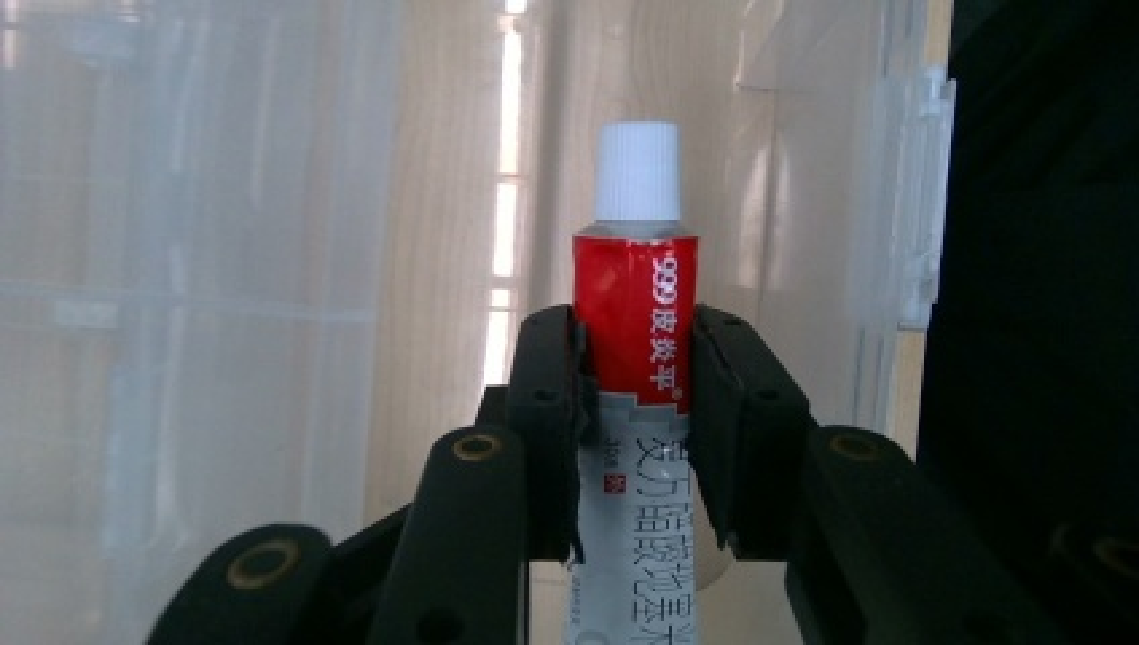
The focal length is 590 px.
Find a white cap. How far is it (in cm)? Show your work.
Pixel: (638, 157)
Endpoints: (636, 122), (636, 219)
Size in pixels = 219 - 122 = 97 px
Physical size ≈ 1.6 cm
Depth = focal length × physical size / size in pixels = 590 × 1.6 / 97 = 9.7 cm
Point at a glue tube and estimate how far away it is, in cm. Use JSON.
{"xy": [635, 251], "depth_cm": 9.4}
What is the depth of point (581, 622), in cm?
10.0
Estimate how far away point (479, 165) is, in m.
0.245
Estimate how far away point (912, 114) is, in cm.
14.1
